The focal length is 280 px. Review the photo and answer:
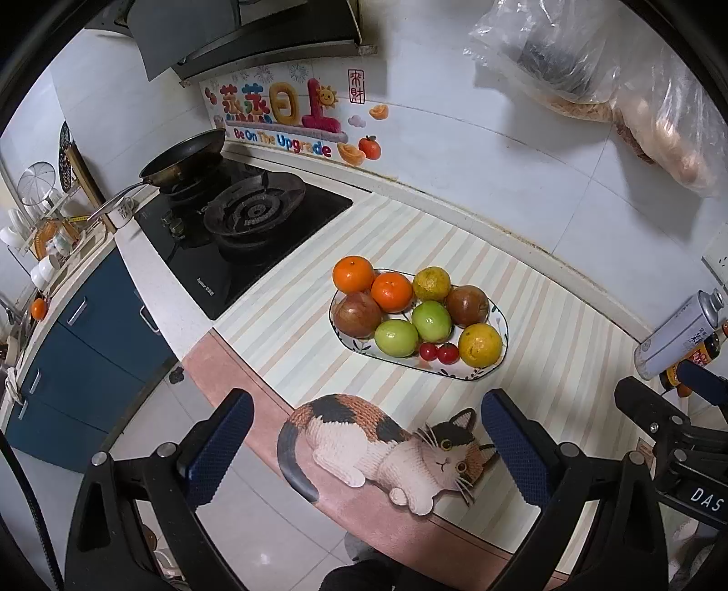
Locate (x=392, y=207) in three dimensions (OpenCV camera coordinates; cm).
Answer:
(6.0, -22.8, 60.0)

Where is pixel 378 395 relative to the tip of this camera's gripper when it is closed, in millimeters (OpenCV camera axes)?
(18, 86, 246)

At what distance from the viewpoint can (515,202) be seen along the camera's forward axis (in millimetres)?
436

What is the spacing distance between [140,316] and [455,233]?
4.029 ft

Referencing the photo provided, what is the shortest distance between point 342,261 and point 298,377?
0.184 metres

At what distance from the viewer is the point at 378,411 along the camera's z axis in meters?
0.365

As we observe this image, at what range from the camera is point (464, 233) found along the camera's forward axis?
1.806ft

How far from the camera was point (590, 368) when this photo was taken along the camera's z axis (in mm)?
372

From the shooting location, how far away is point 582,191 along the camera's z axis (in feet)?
1.067

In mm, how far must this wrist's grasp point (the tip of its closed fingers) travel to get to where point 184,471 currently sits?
90

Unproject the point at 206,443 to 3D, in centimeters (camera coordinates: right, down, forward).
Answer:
(-5.2, 4.4, 7.2)

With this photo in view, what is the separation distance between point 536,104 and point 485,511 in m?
0.587

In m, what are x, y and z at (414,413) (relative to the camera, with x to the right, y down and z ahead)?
(0.067, 0.143, 0.361)

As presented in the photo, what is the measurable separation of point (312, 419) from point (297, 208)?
0.468 m

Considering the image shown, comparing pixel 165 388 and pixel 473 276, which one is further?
pixel 165 388

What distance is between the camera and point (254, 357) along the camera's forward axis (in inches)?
16.29

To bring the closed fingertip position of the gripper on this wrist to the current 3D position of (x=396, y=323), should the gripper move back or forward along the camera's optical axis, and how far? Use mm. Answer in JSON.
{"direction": "forward", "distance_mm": 239}

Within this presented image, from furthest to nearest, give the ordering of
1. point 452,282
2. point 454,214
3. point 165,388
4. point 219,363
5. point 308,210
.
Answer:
point 165,388 > point 308,210 > point 454,214 > point 452,282 > point 219,363

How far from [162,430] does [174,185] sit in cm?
114.7

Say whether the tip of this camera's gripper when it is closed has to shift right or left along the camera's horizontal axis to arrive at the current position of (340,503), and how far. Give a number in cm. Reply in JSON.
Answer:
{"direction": "left", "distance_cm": 3.3}

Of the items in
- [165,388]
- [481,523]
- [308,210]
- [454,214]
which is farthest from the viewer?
[165,388]

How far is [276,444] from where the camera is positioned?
0.340 metres

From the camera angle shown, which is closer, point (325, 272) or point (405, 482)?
point (405, 482)

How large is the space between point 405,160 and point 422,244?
18.8 cm

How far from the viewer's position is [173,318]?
0.459 meters

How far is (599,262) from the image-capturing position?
38.2 centimetres

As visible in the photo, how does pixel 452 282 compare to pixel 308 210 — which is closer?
pixel 452 282
